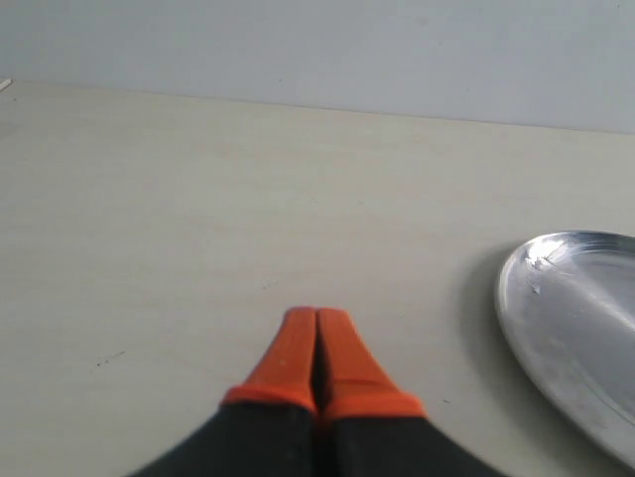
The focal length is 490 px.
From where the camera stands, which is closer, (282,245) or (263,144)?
(282,245)

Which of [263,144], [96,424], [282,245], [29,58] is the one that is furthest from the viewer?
[29,58]

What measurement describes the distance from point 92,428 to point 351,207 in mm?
288

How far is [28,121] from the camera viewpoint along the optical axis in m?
0.558

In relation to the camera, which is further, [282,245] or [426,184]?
[426,184]

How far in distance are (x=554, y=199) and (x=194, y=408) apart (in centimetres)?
42.2

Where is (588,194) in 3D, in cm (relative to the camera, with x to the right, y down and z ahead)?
(29.9, -2.4, 53.9)

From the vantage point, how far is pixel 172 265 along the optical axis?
385 mm

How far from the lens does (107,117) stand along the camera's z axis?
1.915 feet

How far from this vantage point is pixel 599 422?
295mm

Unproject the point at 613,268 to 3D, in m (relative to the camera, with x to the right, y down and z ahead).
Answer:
(0.256, 0.045, 0.424)

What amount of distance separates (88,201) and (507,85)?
1.729 feet

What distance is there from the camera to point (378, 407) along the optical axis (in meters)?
0.076

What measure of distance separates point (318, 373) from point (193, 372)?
232 mm

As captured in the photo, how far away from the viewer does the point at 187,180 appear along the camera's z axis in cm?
48.7

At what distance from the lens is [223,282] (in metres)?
0.375

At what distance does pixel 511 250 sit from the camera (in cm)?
44.1

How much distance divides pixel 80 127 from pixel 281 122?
23.2 cm

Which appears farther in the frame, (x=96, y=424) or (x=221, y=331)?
(x=221, y=331)

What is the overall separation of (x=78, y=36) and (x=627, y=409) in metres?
0.658

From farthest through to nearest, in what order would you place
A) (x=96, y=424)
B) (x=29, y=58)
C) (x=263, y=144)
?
(x=29, y=58), (x=263, y=144), (x=96, y=424)

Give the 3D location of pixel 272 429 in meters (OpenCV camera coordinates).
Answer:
(-0.006, 0.030, 0.069)

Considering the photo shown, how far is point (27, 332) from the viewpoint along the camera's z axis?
322mm
